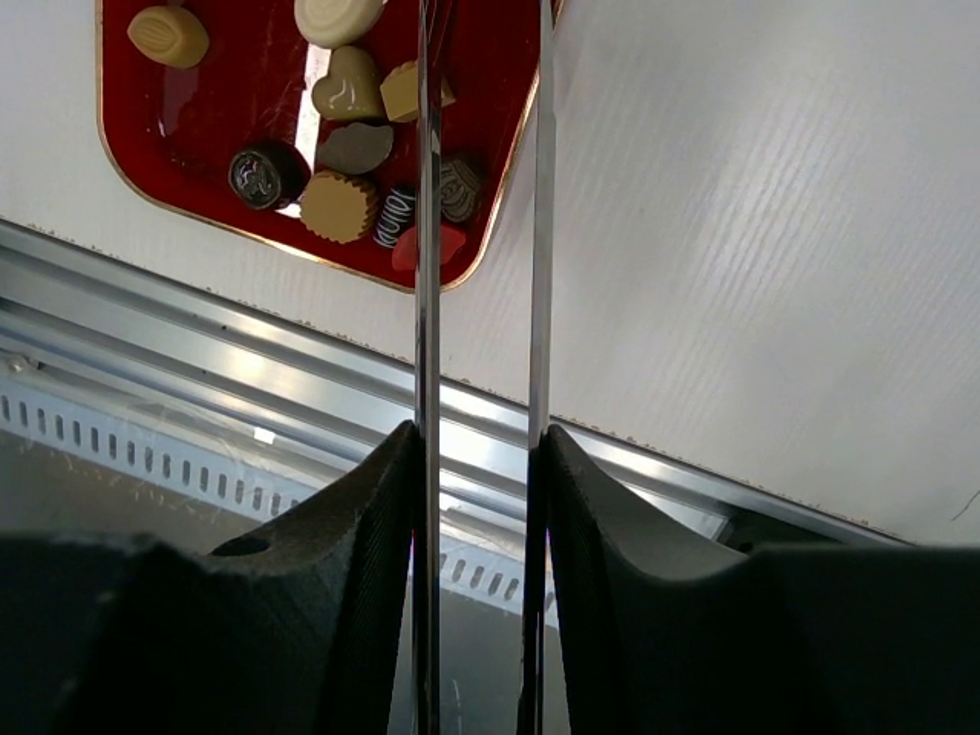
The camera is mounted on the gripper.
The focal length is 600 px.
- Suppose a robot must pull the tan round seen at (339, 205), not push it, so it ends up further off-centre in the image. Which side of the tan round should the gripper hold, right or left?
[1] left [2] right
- 1
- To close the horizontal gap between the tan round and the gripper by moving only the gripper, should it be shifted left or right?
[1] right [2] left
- 2
